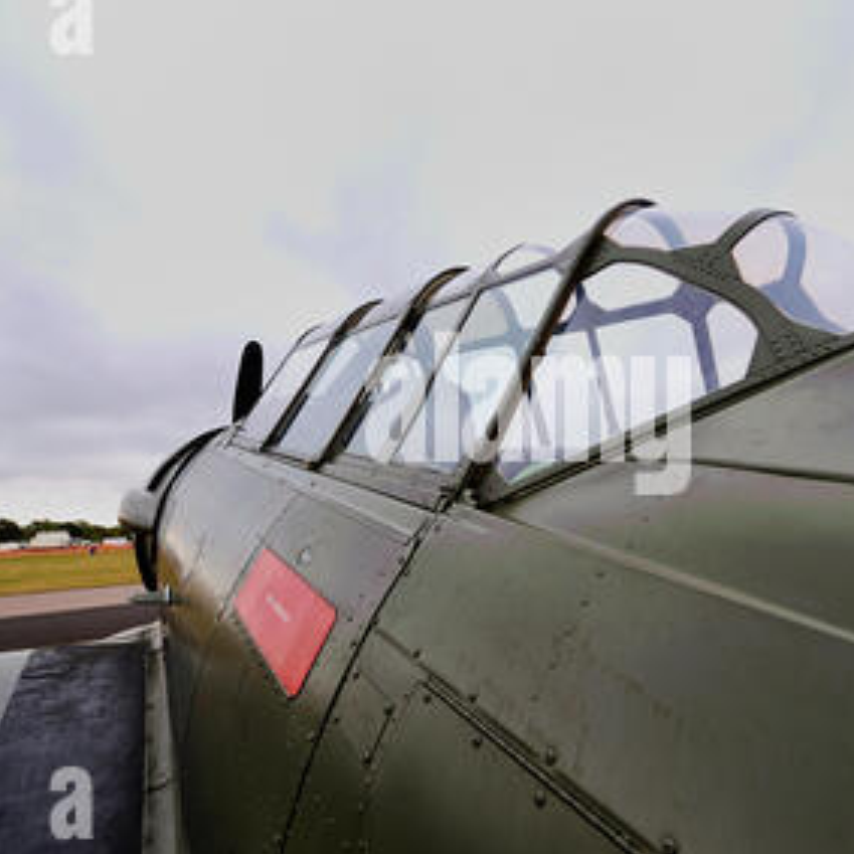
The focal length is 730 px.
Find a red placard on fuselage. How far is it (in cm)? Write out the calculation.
Location: (285, 620)
Edge pixels: (264, 550), (303, 683)
Size in pixels = √((303 - 264)² + (683 - 550)²) = 139 px
Real size ≈ 30.0 cm
Distance from the camera = focal length · real size / size in pixels = 730 · 30.0 / 139 = 157.6 cm
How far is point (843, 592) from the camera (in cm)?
82.1
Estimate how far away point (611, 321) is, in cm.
152.9
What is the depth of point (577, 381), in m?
1.508
